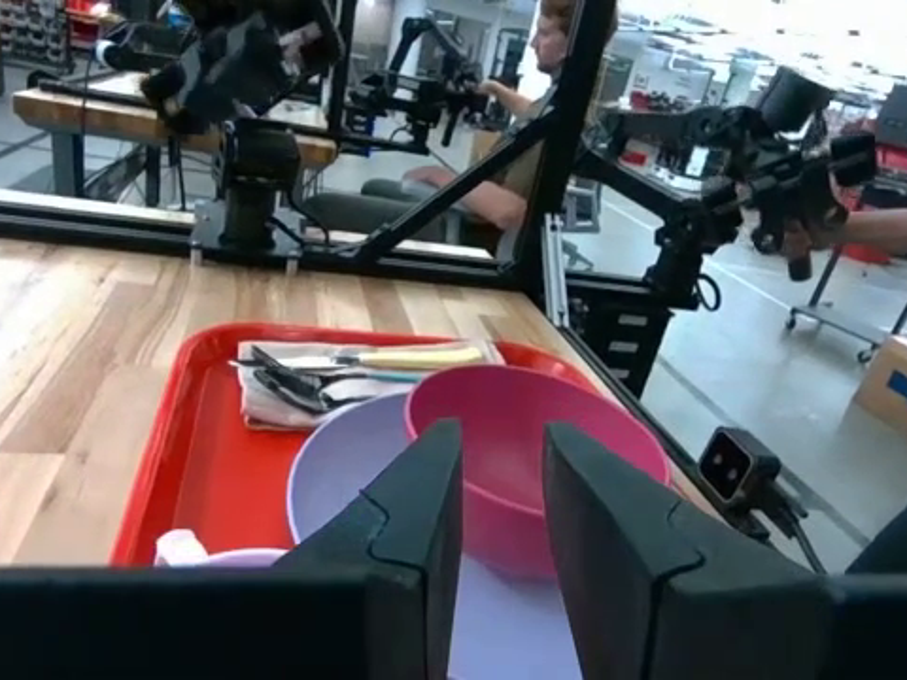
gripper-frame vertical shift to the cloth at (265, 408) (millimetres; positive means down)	138
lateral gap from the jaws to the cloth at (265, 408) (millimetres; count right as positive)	-148
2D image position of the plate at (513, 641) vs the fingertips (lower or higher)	lower
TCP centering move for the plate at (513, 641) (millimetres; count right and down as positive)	18, 191
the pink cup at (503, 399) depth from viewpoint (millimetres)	408
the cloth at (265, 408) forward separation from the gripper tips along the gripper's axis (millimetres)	300
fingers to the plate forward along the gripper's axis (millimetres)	142
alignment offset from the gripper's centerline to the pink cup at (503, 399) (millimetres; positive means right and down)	21, 118
